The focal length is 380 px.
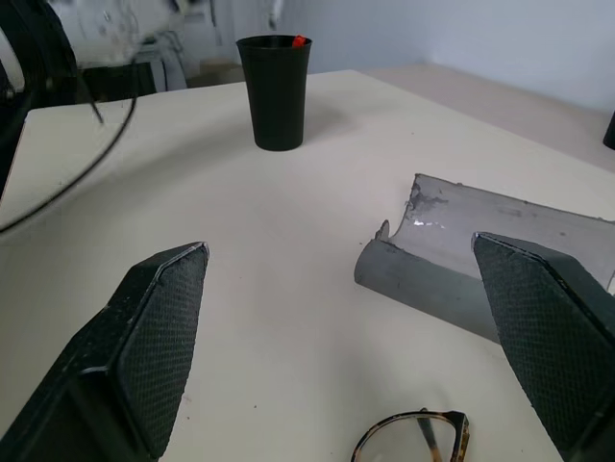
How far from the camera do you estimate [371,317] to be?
0.24 metres

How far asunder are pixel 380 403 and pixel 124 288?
16.3 centimetres

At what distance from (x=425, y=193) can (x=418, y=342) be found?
0.13 meters

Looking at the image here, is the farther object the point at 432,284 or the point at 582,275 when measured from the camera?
the point at 432,284

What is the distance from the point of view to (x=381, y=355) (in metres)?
0.22

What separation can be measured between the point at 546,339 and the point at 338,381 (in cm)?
14.9

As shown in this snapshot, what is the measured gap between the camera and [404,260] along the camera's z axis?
0.24m

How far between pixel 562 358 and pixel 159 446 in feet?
0.24

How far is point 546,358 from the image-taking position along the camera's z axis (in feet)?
0.23

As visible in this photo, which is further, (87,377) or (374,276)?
(374,276)

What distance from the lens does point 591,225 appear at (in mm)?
255

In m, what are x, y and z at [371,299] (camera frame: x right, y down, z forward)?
(0.046, 0.046, 0.257)

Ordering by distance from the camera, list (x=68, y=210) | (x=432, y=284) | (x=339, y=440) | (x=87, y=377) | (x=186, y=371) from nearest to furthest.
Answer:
(x=87, y=377)
(x=186, y=371)
(x=339, y=440)
(x=432, y=284)
(x=68, y=210)

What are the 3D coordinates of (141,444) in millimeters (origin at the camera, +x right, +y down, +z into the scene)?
(-27, 36, 64)

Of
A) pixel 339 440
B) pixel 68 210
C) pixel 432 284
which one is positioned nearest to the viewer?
pixel 339 440

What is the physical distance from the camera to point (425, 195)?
311 millimetres

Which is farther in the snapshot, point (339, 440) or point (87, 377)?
point (339, 440)

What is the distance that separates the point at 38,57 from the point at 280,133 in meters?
0.23

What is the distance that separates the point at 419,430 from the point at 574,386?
0.447 feet

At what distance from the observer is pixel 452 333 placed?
0.762 feet

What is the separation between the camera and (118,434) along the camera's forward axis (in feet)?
0.20

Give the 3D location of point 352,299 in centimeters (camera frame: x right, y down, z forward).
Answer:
(3.3, 4.6, 25.7)

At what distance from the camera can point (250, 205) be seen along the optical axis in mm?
352
